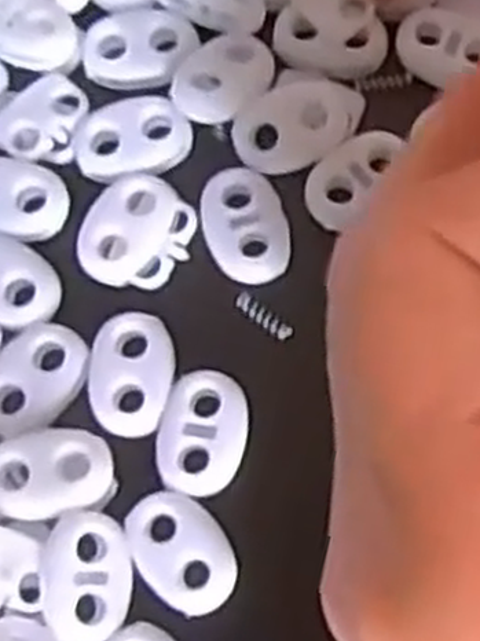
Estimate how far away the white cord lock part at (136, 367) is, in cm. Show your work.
Edges: (131, 311), (131, 438)
Physical size ≈ 2.3 cm
Size in the image = 438 − 311 = 127 px
Focal length ≈ 1100 px
Depth = focal length × physical size / size in the image = 1100 × 2.3 / 127 = 19.9 cm
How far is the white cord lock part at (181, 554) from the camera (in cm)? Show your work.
Edges: (139, 501), (223, 606)
Physical size ≈ 2.3 cm
Size in the image = √((223 − 139)² + (606 − 501)²) = 134 px
Depth = focal length × physical size / size in the image = 1100 × 2.3 / 134 = 18.9 cm
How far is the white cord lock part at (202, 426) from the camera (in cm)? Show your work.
Edges: (202, 370), (202, 497)
Physical size ≈ 2.3 cm
Size in the image = 497 − 370 = 127 px
Depth = focal length × physical size / size in the image = 1100 × 2.3 / 127 = 19.9 cm
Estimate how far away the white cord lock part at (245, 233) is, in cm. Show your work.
Edges: (245, 168), (245, 285)
Physical size ≈ 2.2 cm
Size in the image = 285 − 168 = 117 px
Depth = focal length × physical size / size in the image = 1100 × 2.2 / 117 = 20.7 cm
